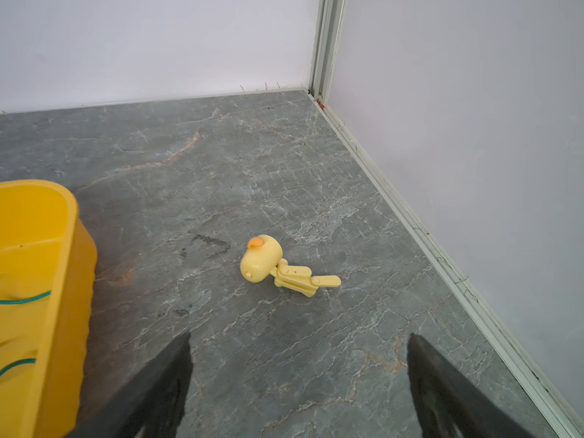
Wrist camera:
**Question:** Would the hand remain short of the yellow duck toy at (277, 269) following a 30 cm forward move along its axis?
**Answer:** No

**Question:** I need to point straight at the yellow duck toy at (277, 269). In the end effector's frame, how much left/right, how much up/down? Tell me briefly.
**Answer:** It's 1.7 cm to the left and 6.6 cm down.

